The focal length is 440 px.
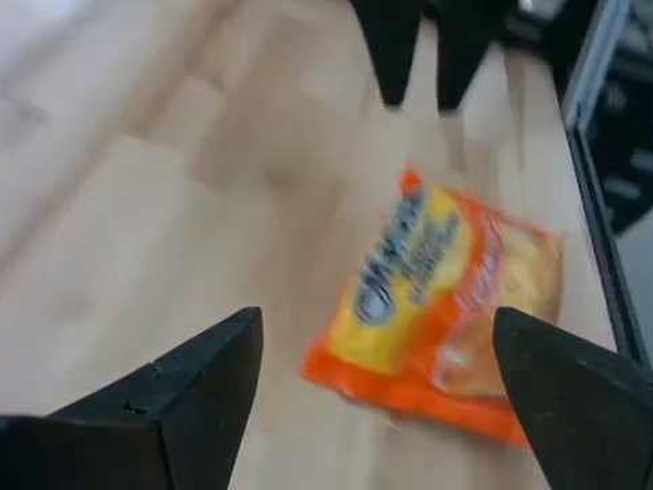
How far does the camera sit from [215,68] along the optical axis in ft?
1.05

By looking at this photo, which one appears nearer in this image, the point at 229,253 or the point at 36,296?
the point at 36,296

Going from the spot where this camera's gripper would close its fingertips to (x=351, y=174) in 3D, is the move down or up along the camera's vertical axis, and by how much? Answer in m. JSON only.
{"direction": "up", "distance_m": 0.065}

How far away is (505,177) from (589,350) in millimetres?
267

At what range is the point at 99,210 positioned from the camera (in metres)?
0.23

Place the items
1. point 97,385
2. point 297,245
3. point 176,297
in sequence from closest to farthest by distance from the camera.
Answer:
point 97,385 < point 176,297 < point 297,245

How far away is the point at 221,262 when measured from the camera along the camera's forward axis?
22.8cm

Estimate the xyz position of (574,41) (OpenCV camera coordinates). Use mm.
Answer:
(247, -202, 428)

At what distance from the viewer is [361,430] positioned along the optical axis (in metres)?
0.19

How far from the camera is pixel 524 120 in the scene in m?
0.38

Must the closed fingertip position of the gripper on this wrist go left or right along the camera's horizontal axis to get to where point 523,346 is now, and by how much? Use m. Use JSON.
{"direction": "right", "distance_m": 0.028}

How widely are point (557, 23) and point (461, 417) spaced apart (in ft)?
1.36

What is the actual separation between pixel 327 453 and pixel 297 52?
0.981 feet

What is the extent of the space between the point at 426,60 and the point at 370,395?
1.032 feet

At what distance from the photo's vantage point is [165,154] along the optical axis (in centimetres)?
26.3

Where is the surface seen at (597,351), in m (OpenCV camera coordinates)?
(0.049, 0.019, 0.078)

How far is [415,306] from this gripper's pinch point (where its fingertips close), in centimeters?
10.2

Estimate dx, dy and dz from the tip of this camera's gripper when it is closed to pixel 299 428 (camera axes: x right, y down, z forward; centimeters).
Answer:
(-2.5, 5.9, 8.0)

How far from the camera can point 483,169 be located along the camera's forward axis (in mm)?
323

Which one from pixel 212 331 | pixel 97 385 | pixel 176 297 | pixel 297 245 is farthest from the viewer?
pixel 297 245

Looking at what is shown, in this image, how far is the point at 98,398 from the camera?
0.06 metres

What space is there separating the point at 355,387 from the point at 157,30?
0.967ft

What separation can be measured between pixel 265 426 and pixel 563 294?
7.68 inches

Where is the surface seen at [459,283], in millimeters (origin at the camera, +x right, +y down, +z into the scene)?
(65, 19, 213)

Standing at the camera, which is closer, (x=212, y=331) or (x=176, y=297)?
(x=212, y=331)

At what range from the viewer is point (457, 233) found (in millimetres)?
226

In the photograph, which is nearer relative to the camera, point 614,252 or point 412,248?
point 412,248
